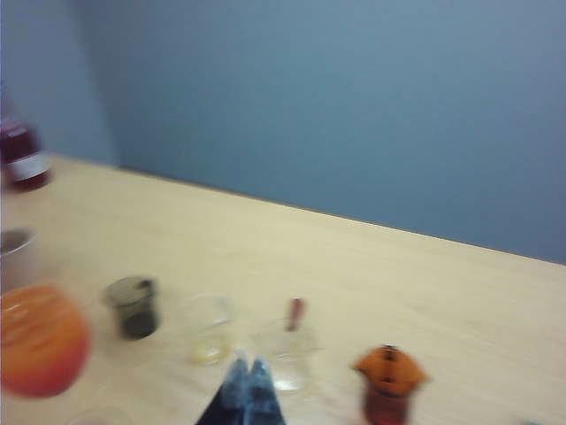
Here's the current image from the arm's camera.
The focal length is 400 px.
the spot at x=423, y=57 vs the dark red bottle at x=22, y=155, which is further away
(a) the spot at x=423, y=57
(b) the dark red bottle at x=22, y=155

a

